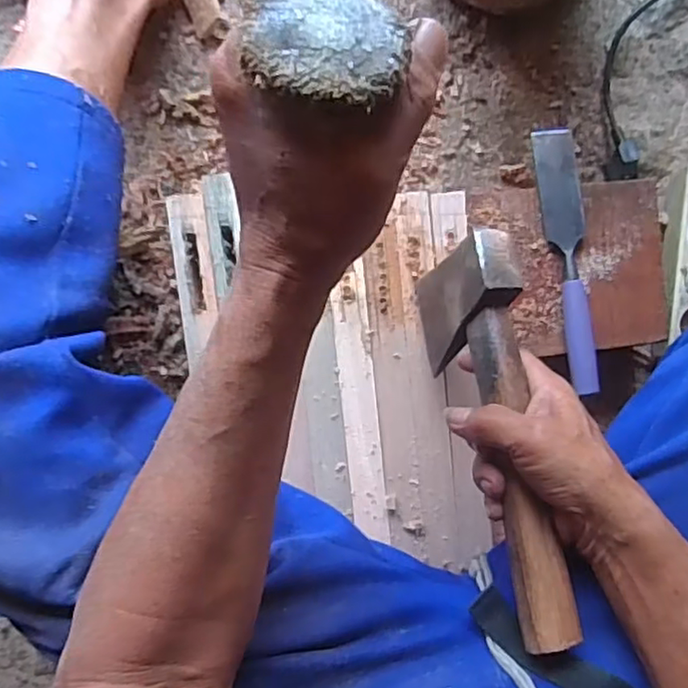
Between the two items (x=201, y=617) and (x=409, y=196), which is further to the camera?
(x=409, y=196)

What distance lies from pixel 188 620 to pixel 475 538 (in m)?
0.281

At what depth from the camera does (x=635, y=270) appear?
581 mm

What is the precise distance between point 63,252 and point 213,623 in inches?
11.52

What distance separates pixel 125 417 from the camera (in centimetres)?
43.4

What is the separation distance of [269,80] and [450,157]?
45.2 cm

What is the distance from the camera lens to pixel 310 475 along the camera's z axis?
0.520m

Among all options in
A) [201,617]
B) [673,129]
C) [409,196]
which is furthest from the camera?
[673,129]

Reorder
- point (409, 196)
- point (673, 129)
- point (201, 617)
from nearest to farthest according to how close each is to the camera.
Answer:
point (201, 617), point (409, 196), point (673, 129)

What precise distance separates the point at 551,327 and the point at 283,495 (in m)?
0.293

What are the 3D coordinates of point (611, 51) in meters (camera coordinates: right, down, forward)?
(0.270, -0.282, 0.649)

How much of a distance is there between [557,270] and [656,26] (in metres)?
0.288

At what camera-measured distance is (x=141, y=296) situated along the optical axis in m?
0.598

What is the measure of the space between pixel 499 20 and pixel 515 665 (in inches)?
23.58

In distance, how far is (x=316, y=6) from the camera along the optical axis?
245mm

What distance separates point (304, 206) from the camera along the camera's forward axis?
0.890 feet

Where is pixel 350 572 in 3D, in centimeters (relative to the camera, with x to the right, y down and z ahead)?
(0.6, 15.1, 40.1)

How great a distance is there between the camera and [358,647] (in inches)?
14.67

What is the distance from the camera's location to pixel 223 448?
298 millimetres

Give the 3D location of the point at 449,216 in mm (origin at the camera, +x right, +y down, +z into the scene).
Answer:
(89, -97, 526)

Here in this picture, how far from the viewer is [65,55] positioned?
561 mm
